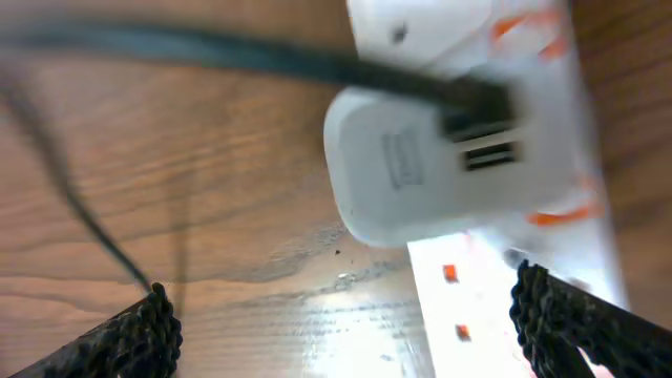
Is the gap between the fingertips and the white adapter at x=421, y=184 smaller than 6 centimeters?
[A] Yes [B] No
[A]
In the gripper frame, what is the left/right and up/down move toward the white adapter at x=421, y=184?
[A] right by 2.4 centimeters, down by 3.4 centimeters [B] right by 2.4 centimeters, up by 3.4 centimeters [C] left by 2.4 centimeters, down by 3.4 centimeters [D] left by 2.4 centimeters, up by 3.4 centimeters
[B]
